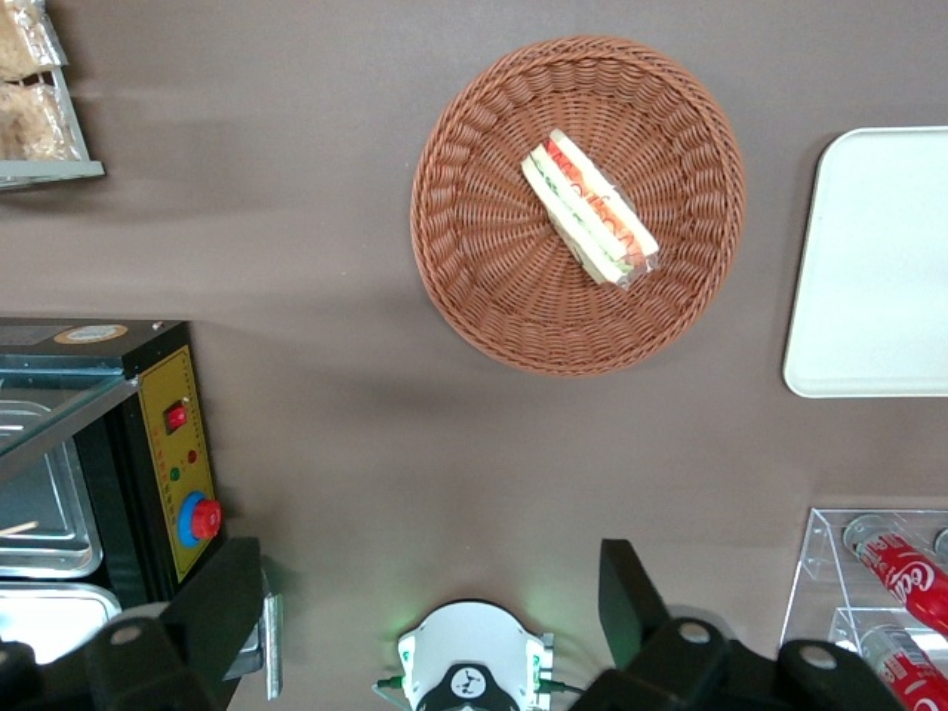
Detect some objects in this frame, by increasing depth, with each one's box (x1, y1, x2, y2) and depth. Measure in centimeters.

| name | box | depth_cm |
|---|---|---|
| wrapped sandwich | [521, 129, 659, 289] | 45.9 |
| packaged bread | [521, 148, 628, 284] | 50.0 |
| packaged bread | [0, 83, 80, 160] | 51.5 |
| silver metal tray | [0, 400, 102, 578] | 54.7 |
| brown wicker basket | [410, 37, 745, 376] | 56.4 |
| red soda bottle | [843, 514, 948, 634] | 57.5 |
| white rectangular tray | [784, 127, 948, 397] | 58.3 |
| red soda bottle | [862, 625, 948, 711] | 58.5 |
| silver metal tray | [0, 582, 120, 664] | 59.1 |
| clear acrylic rack | [781, 508, 948, 672] | 70.3 |

